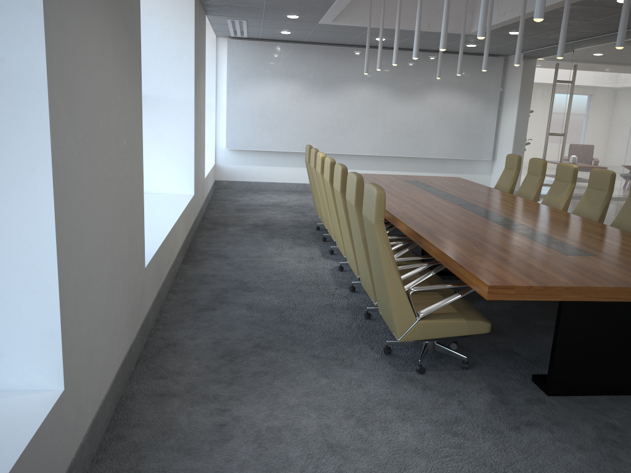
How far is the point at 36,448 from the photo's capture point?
2195 millimetres

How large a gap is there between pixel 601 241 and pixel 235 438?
3.75 m

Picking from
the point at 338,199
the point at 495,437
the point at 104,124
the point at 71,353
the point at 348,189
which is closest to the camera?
the point at 71,353

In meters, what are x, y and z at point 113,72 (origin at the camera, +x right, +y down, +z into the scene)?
(-1.21, -0.98, 3.27)

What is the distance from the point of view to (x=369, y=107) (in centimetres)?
1309

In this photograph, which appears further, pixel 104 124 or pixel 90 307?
pixel 104 124

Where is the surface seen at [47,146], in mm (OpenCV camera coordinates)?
(-1117, -374, 2280)

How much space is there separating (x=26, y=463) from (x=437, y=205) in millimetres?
5347

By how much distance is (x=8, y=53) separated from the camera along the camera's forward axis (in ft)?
7.17

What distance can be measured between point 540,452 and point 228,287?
3619 millimetres

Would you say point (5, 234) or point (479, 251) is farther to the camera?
point (479, 251)

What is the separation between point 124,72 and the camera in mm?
3575

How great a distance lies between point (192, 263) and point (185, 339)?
2326mm

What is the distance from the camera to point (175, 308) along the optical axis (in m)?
5.27

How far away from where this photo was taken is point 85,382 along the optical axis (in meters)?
2.86

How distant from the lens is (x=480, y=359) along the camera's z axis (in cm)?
450

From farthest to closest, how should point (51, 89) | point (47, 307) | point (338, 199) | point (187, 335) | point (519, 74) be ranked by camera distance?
point (519, 74), point (338, 199), point (187, 335), point (47, 307), point (51, 89)

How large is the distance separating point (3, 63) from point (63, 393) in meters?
1.46

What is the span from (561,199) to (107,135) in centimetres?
636

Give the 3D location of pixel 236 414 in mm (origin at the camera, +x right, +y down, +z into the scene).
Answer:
(-503, 1142, 3497)

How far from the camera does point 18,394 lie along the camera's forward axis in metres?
2.46

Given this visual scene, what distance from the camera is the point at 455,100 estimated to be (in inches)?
523

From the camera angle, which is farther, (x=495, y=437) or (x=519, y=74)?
(x=519, y=74)
